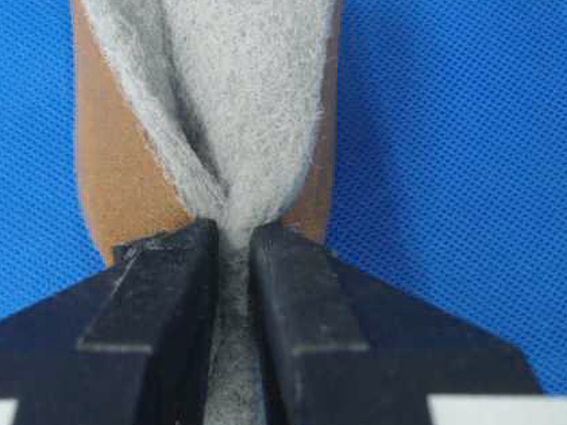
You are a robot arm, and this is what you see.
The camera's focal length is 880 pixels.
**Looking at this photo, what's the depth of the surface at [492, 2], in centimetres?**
Approximately 20.8 centimetres.

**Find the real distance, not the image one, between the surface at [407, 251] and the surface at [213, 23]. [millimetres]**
Best guess: 71 millimetres.

